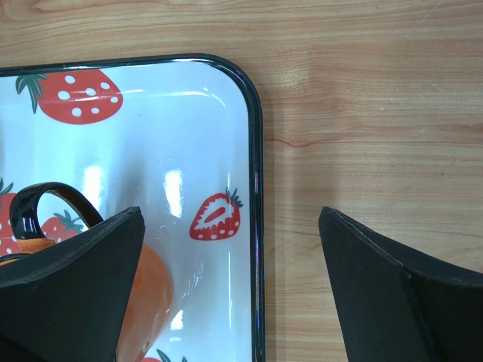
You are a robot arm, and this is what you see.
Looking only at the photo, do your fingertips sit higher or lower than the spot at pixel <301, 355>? Higher
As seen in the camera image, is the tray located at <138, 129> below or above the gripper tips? Above
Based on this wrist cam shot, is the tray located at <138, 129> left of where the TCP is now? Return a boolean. True
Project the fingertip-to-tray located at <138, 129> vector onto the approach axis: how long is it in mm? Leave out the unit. 90
